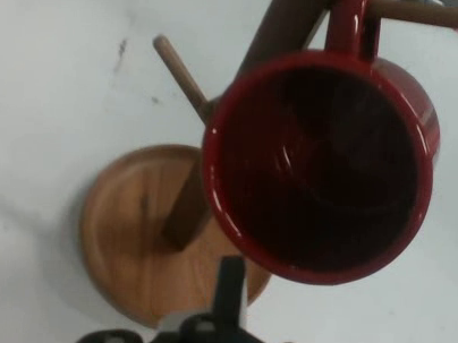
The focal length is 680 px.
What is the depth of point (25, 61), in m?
0.555
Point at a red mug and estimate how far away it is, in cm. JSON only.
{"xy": [322, 139], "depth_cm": 34.6}
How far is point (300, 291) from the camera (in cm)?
52.5
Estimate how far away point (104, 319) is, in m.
0.457
